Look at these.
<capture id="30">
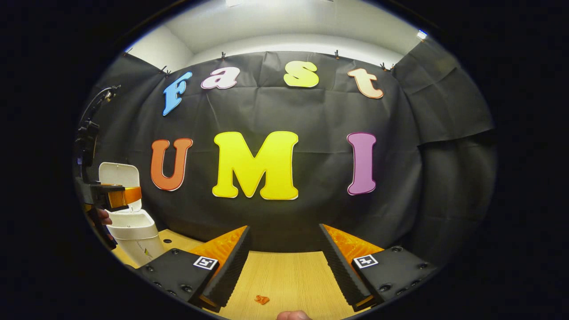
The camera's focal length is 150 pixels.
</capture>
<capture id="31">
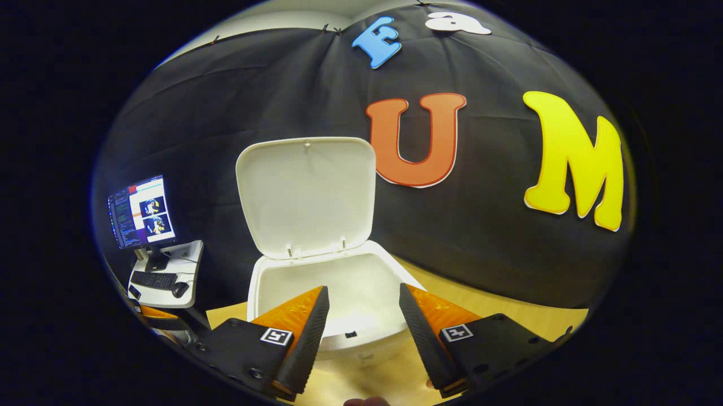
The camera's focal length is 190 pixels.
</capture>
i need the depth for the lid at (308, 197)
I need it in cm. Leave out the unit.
24.1

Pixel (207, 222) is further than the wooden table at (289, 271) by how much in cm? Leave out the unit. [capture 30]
10.3

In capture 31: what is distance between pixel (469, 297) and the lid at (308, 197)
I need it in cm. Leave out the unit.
54.9

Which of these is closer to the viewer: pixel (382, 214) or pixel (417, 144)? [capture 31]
pixel (417, 144)

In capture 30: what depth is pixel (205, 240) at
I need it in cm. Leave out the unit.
54.3

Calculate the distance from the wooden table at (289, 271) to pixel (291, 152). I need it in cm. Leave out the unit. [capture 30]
55.4

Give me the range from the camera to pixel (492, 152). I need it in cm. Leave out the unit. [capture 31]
31.8

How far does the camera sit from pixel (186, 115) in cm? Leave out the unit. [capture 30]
54.3

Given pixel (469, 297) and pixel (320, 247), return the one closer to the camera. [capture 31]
pixel (320, 247)

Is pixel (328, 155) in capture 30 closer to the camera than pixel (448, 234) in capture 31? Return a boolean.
false

